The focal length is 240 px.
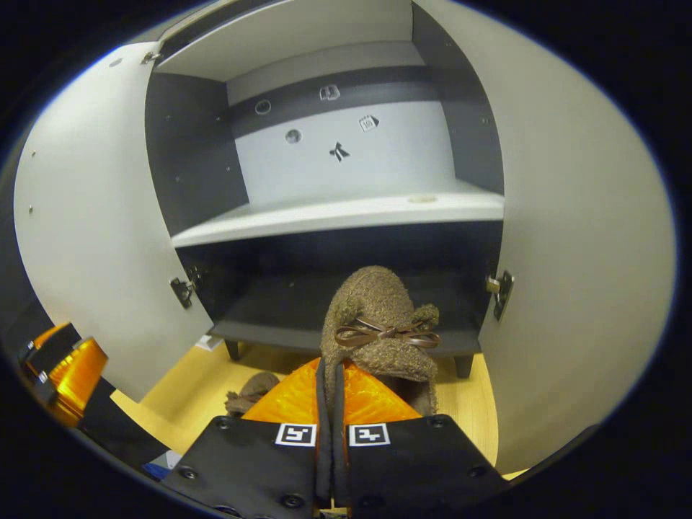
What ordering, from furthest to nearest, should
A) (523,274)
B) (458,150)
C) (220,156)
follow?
1. (220,156)
2. (458,150)
3. (523,274)

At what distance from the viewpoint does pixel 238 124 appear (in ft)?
1.40

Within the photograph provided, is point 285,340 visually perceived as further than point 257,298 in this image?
No

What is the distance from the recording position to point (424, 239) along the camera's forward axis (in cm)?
47.2

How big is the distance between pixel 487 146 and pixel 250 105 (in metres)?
0.51

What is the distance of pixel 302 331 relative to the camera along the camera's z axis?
0.34 m

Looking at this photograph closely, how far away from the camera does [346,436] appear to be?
2.33 inches

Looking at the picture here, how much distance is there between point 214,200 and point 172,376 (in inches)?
18.60

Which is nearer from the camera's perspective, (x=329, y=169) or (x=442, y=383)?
(x=442, y=383)

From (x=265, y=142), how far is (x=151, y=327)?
1.597ft

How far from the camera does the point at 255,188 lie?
0.51m

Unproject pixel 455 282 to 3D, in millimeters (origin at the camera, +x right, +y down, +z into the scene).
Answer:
(204, 48, 391)

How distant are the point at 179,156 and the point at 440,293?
553 mm

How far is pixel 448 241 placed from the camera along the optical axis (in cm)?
46.1

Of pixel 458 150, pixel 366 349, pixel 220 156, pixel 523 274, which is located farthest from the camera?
pixel 220 156

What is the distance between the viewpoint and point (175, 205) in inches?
12.00

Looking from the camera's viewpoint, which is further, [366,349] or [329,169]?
[329,169]

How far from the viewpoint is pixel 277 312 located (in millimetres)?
389

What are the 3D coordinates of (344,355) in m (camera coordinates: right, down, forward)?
(0.000, 0.065, 0.126)

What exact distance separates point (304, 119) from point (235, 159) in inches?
7.94

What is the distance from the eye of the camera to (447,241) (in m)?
0.46

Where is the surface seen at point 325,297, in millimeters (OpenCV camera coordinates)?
(-37, 79, 416)

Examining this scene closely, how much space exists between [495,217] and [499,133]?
0.306ft
